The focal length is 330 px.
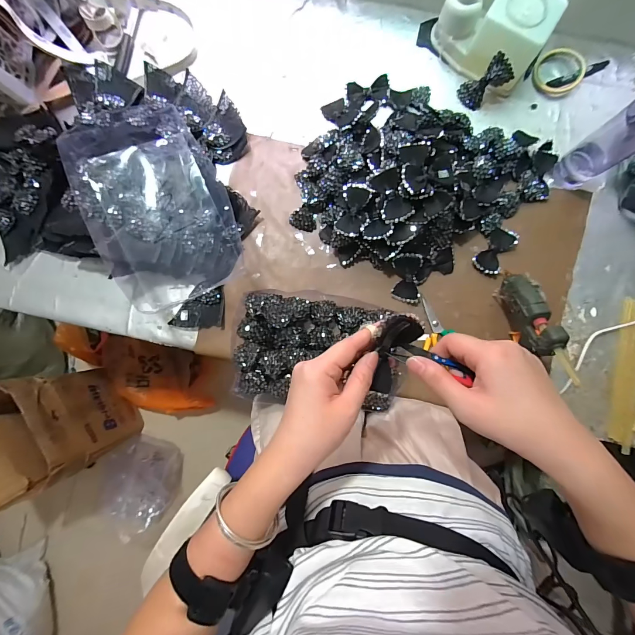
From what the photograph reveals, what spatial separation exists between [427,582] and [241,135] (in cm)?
74.4

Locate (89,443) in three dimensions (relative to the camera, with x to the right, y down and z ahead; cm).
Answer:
(-74.4, 41.2, 106.7)

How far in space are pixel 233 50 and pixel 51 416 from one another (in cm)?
111.0

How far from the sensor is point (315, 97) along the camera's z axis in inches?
26.54

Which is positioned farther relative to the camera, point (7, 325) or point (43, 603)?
point (43, 603)

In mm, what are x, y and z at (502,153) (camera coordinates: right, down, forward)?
(354, -313, 625)

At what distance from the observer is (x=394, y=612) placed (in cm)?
25.1

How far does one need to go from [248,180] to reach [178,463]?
45.65 inches

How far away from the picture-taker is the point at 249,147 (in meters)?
0.670

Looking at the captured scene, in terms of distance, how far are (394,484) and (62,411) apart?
3.708 ft

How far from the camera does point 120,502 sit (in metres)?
1.265

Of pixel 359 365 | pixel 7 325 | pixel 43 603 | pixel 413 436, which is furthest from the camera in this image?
pixel 43 603

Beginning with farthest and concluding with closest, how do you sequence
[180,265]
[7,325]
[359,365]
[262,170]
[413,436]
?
1. [7,325]
2. [262,170]
3. [180,265]
4. [413,436]
5. [359,365]

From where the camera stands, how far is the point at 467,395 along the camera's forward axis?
10.31 inches

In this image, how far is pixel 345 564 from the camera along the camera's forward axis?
28.6 centimetres

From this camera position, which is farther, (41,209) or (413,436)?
(41,209)

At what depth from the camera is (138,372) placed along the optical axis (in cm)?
126.4

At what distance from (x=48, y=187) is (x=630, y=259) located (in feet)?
3.773

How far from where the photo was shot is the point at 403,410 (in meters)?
0.549

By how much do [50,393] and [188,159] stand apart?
91.7 cm

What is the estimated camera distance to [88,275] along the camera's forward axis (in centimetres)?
67.0

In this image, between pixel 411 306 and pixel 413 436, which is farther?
pixel 411 306

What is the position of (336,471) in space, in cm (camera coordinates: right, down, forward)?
(2.3, 18.2, 38.8)
